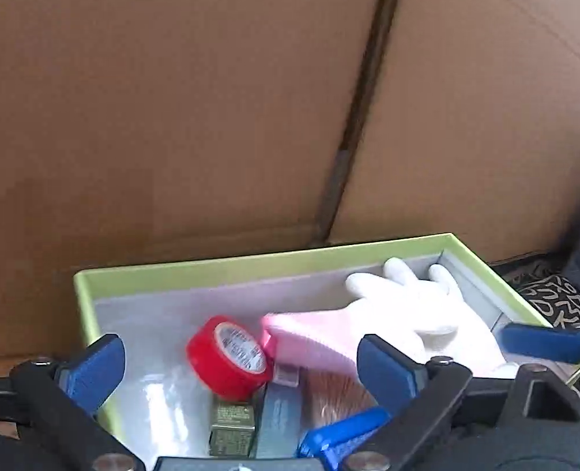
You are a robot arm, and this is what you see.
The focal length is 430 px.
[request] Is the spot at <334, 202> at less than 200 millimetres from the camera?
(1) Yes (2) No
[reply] (2)
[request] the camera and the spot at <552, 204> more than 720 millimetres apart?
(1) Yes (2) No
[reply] (2)
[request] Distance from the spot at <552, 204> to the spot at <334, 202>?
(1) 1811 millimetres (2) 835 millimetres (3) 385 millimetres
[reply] (3)
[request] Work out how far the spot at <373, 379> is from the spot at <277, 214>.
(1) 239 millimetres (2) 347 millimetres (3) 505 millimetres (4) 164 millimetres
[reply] (4)
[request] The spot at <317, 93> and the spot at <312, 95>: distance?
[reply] 4 millimetres
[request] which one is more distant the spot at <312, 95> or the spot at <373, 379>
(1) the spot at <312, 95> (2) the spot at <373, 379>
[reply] (1)
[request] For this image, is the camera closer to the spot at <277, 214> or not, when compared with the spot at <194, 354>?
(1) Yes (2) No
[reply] (2)
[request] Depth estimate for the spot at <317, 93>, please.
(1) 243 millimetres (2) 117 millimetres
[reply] (1)
